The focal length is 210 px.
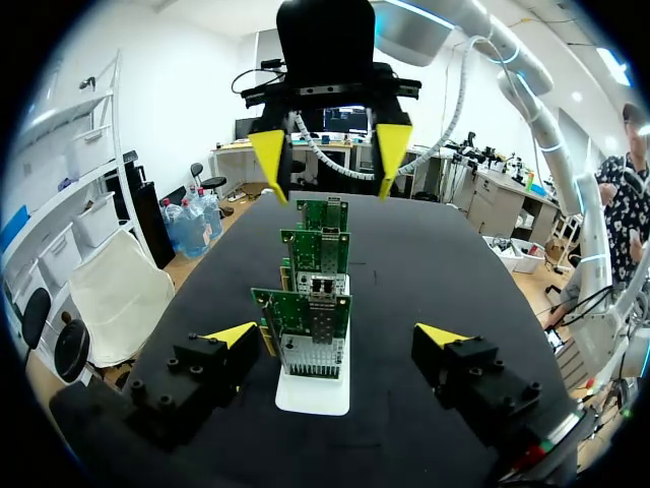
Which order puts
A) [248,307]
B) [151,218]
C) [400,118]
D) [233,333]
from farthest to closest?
[151,218], [248,307], [400,118], [233,333]

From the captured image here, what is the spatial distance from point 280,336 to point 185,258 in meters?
1.90

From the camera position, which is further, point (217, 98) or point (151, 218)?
point (217, 98)

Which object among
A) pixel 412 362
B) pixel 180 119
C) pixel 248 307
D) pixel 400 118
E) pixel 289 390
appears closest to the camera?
pixel 400 118

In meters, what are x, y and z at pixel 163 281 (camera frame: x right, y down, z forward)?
(-0.748, 0.142, 0.701)

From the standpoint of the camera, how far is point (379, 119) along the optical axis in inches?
4.80

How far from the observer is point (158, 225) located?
1.32 m

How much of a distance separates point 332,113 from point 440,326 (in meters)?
2.84

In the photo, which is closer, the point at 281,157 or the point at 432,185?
the point at 281,157

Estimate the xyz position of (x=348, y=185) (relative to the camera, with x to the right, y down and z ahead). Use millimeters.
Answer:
(160, -714, 2352)

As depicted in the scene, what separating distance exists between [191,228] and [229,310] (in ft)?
5.21

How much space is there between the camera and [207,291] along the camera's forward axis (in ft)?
1.03

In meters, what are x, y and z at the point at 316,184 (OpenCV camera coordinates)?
(-0.250, -0.866, 2.803)

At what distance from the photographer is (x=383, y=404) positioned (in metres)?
0.19

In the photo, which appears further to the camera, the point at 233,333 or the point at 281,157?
the point at 281,157

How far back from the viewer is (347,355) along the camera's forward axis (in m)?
0.24

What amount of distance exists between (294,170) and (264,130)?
2018 millimetres

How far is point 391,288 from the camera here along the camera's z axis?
345mm

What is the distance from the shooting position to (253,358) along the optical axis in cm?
9.2

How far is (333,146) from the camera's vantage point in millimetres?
2081

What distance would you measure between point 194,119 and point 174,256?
1613mm

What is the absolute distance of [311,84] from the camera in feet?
0.42

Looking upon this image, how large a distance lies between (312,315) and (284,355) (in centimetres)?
6.6
